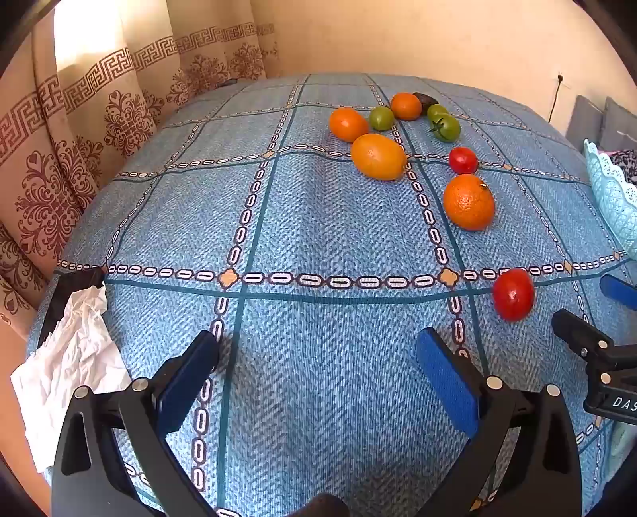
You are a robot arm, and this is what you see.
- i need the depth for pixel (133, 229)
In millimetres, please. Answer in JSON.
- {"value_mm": 167}
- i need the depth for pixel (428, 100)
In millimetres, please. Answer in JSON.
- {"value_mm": 239}
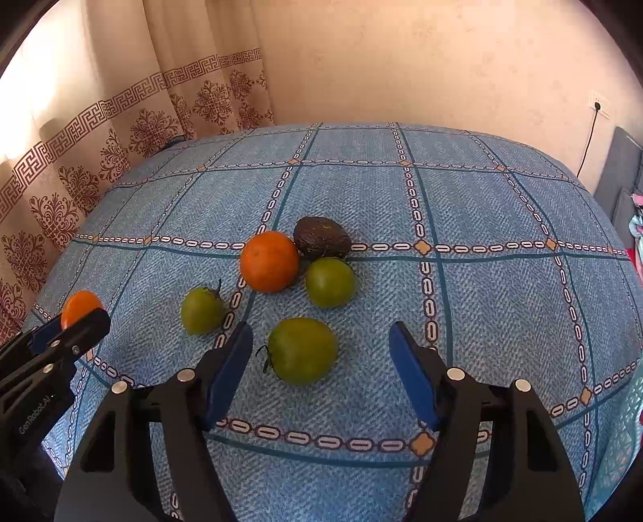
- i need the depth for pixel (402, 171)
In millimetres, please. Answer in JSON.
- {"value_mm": 235}
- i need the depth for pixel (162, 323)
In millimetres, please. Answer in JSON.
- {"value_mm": 152}
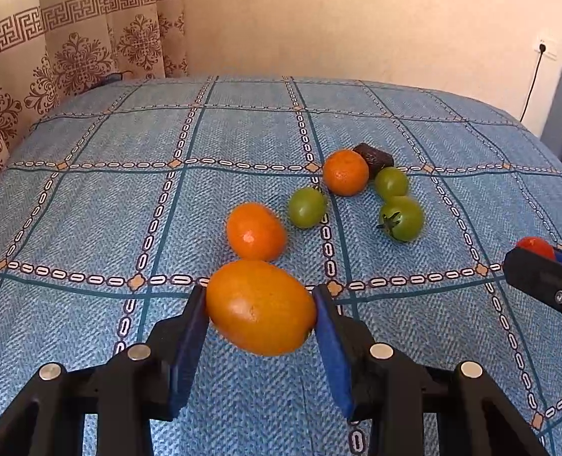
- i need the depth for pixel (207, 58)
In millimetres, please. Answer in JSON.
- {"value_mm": 993}
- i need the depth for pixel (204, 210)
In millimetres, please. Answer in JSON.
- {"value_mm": 227}
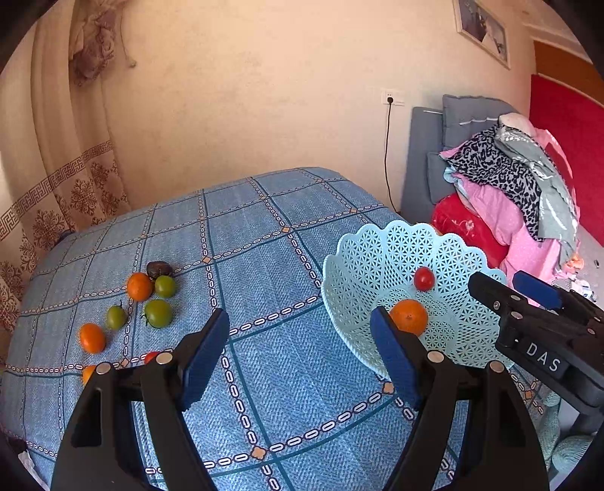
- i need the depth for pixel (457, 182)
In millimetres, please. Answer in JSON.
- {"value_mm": 1106}
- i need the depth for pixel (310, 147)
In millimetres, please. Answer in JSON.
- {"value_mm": 1161}
